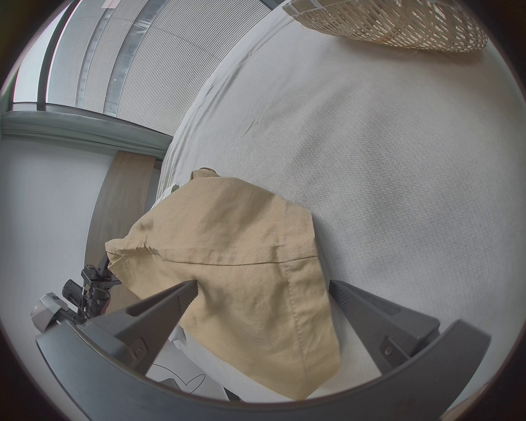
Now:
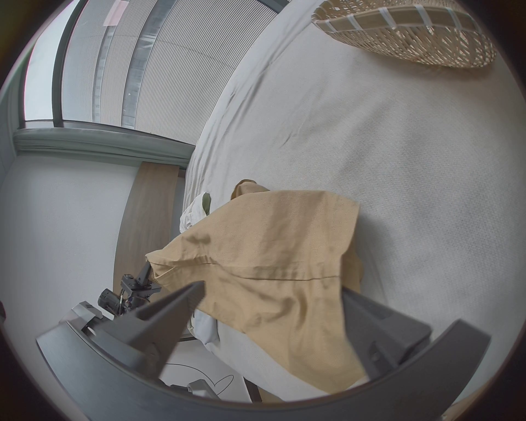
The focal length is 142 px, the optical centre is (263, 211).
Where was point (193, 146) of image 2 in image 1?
[171, 137]
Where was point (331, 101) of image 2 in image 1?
[295, 88]
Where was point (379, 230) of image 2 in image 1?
[332, 224]
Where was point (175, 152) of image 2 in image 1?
[152, 142]
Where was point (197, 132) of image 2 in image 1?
[177, 124]
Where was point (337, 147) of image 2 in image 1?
[294, 133]
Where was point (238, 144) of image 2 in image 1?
[207, 134]
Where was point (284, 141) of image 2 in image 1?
[246, 129]
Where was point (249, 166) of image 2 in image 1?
[213, 156]
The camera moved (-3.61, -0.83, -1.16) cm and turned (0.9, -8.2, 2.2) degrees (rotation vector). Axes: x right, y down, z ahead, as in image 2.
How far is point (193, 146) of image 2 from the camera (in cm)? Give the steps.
Same point in image 1: (171, 137)
Lens distortion: too large to triangulate
Estimated depth ≈ 117.6 cm
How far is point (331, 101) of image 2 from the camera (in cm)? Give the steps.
Same point in image 1: (295, 88)
Lens distortion: too large to triangulate
Estimated depth ≈ 14.9 cm
